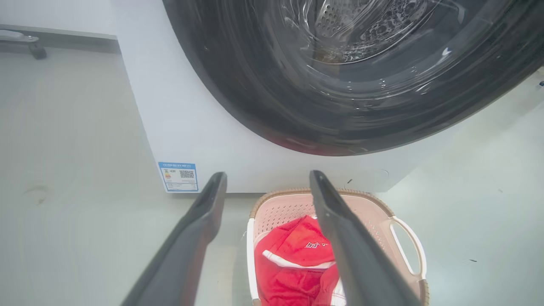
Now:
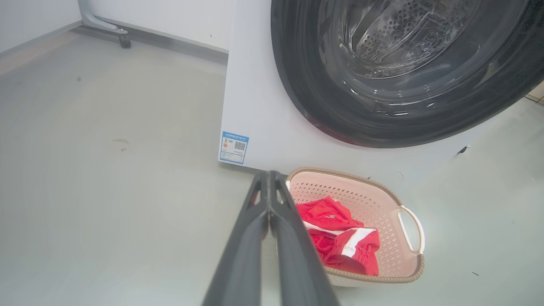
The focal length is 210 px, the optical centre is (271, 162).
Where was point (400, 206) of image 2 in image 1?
[391, 217]
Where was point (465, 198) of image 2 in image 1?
[451, 172]
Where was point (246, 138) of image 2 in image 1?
[192, 165]
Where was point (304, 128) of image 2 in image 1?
[261, 142]
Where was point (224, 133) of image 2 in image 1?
[161, 164]
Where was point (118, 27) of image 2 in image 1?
[24, 34]
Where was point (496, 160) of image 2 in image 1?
[473, 122]
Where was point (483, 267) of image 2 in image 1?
[481, 250]
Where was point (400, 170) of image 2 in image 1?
[385, 166]
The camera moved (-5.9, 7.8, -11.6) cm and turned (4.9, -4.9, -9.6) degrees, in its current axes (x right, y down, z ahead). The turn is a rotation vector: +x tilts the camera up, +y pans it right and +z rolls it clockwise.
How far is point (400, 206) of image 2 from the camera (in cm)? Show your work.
Same point in image 1: (391, 217)
Lens distortion: small
Corrected for the turn = (391, 217) rotated by (-4.9, 4.9, 9.6) degrees = (407, 263)
Disparity in y = 263 - 206 = 57 px
Pixels from centre = 263 - 162 = 101 px
Depth = (focal length * move down - pixels from centre * move ahead) / disparity = (210 * 7.8 - 101 * (-11.6)) / 57 = (1638 - (-1171.6)) / 57 = 2809.6 / 57 = 49.3 cm
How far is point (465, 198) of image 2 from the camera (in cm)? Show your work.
Same point in image 1: (451, 172)
Lens distortion: too large to triangulate
Estimated depth: about 84.0 cm
